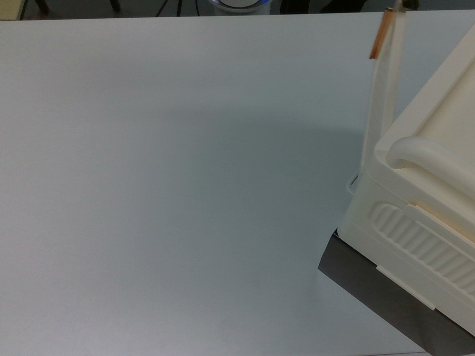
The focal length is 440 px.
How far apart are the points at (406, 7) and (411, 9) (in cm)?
0.8
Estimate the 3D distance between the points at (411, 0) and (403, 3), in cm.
1.3
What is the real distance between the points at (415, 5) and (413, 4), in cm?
0.4
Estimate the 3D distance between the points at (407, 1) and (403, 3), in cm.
0.5
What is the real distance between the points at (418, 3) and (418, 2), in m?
0.002
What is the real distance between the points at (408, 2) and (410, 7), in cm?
0.8
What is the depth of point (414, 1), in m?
0.565
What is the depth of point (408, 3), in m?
0.565
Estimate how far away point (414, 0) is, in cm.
56.3
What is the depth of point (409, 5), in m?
0.566
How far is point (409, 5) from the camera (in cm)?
56.6
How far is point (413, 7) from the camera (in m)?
0.571
